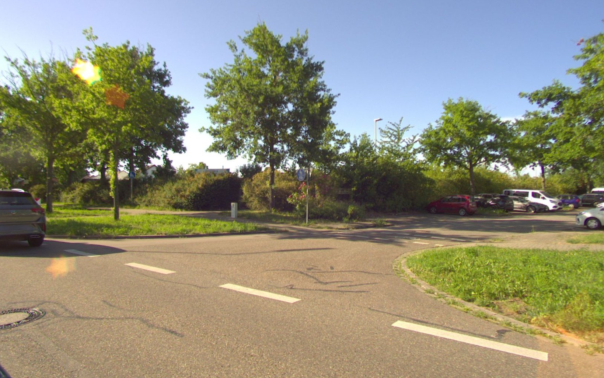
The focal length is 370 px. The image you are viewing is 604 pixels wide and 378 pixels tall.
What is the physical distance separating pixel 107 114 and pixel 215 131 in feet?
23.4

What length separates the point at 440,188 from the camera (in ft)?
112

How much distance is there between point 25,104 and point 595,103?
87.0 ft

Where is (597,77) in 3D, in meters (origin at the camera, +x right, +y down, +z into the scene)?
(11.45, -4.20, 14.95)

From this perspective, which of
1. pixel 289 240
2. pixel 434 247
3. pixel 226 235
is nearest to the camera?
pixel 434 247

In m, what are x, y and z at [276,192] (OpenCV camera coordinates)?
(-1.58, 0.21, 22.46)

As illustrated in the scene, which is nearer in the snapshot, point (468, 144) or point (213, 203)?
point (213, 203)

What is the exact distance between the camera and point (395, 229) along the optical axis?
58.6 ft

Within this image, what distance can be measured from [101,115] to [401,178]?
2141 cm

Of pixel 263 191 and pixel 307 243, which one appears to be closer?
pixel 307 243

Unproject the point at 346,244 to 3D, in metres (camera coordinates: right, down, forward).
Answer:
(1.42, 1.71, 11.81)

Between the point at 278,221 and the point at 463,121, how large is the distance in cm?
1771

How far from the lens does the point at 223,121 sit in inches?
794

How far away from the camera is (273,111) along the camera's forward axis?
710 inches

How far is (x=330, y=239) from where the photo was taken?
42.8ft

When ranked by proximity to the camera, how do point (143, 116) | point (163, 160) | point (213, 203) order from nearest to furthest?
point (143, 116), point (213, 203), point (163, 160)

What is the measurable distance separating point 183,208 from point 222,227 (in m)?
11.9

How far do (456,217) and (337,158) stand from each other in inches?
438

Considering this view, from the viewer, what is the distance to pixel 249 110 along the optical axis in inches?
712

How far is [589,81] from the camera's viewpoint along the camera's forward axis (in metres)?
13.8

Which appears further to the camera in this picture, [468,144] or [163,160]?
[163,160]

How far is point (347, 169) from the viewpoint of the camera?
27.9 meters

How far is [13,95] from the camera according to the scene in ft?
65.0
